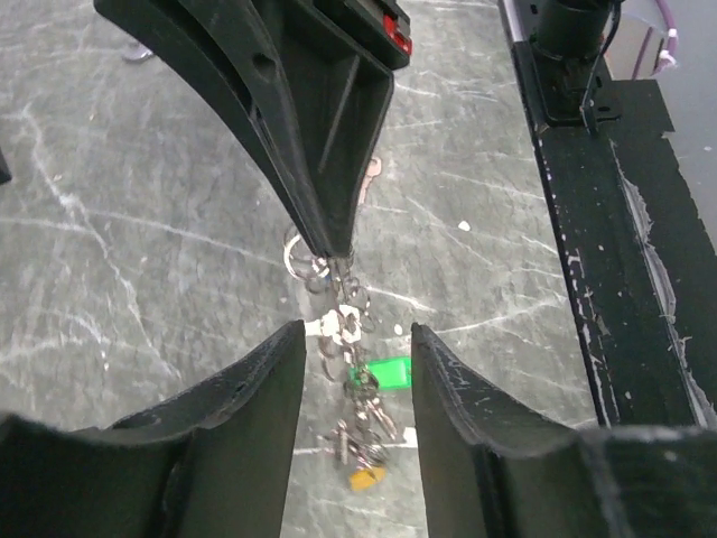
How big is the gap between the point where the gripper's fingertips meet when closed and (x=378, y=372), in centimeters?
21.1

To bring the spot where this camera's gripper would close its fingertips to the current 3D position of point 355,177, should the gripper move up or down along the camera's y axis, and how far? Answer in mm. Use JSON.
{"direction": "up", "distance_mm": 57}

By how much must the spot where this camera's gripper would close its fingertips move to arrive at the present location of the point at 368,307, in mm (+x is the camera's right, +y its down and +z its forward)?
(8, 12, 230)

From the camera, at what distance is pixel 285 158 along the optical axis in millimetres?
180

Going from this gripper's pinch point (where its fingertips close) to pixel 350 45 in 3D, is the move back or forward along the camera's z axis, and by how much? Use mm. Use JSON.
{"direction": "forward", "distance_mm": 32}

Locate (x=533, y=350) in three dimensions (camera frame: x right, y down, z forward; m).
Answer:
(0.130, 0.060, 0.352)

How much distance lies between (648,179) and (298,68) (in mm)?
351

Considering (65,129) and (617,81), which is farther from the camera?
(65,129)

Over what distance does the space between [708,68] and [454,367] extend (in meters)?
0.52

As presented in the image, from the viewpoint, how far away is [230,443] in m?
0.07

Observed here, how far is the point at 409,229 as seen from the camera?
40.8 centimetres

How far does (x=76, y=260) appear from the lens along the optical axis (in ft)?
1.40

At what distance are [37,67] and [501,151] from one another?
0.51m

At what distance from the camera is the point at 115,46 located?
1.807ft

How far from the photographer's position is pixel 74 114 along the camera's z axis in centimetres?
50.8

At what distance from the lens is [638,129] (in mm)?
427

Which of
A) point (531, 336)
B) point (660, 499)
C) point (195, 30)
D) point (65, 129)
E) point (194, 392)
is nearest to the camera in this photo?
point (660, 499)

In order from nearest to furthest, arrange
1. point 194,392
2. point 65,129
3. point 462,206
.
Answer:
point 194,392
point 462,206
point 65,129

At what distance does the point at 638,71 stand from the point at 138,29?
473mm

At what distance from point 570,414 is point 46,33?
678 mm

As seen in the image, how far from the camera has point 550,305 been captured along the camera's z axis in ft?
1.20

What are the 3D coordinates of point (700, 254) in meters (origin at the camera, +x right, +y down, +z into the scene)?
(0.270, -0.011, 0.367)

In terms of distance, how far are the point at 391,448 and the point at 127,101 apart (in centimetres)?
43.5

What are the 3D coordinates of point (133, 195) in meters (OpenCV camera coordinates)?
(-0.206, -0.067, 0.452)

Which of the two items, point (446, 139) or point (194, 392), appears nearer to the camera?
point (194, 392)

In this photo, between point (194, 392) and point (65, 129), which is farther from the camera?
point (65, 129)

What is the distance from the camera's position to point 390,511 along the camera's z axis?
0.31m
